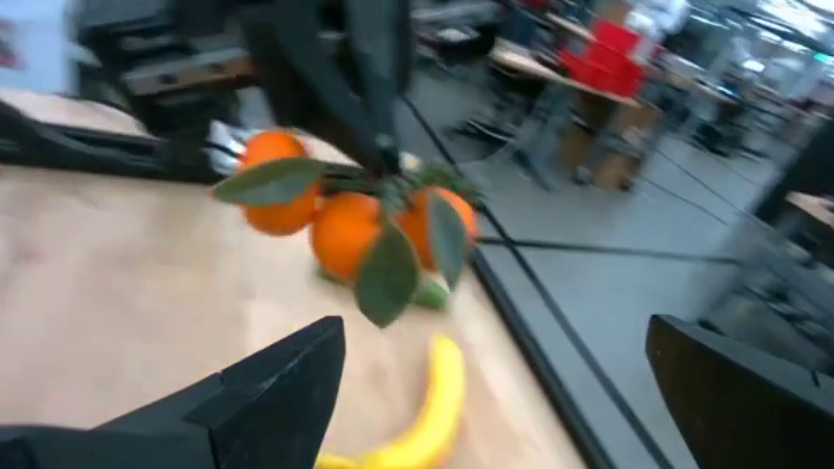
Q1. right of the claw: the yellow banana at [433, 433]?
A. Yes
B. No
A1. B

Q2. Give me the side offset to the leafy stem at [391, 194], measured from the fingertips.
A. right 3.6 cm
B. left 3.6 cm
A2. B

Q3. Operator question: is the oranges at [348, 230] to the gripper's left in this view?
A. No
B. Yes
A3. B

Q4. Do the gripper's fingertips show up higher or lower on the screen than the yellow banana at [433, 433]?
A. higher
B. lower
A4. A

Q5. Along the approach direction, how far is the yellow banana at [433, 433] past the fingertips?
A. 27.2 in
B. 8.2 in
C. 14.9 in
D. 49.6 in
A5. B

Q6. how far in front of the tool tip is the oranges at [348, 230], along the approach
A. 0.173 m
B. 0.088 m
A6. B

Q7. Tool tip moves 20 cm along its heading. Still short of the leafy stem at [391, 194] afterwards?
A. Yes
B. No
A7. B

